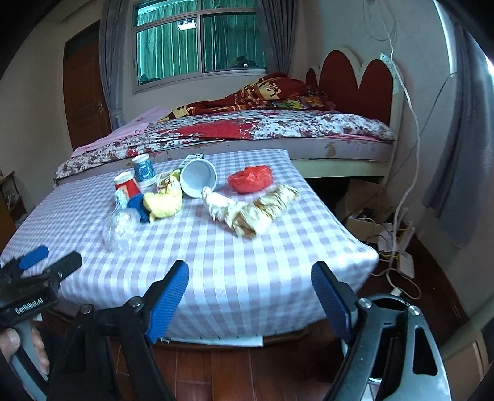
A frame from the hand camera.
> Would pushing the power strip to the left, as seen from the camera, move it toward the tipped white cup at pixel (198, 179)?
yes
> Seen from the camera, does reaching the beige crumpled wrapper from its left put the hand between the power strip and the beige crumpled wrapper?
no
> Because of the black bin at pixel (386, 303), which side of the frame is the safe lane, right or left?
left
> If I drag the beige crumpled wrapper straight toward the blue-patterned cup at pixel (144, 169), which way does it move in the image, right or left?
left
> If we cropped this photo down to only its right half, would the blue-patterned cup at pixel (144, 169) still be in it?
no
